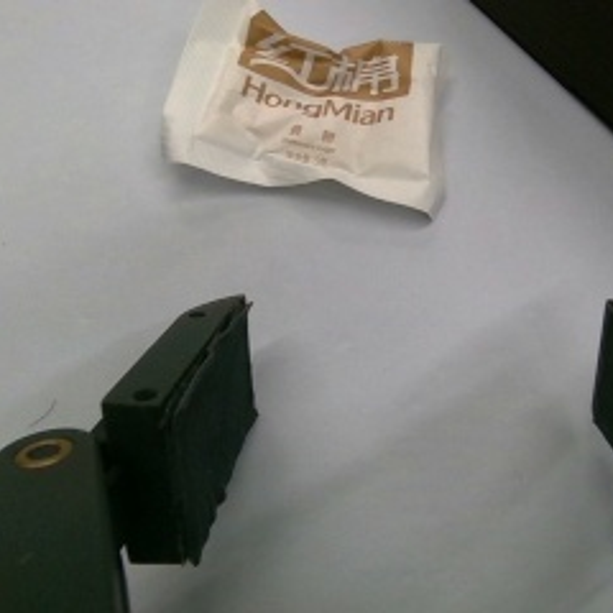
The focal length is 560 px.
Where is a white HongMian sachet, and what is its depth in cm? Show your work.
Pixel: (312, 105)
Edges: (177, 73), (435, 136)
Size in pixels = √((435 − 177)² + (136 − 73)²) = 266 px
True size ≈ 6.5 cm
Depth = focal length × true size / size in pixels = 560 × 6.5 / 266 = 13.7 cm
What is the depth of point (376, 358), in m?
0.112
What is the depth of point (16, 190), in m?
0.122
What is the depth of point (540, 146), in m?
0.141
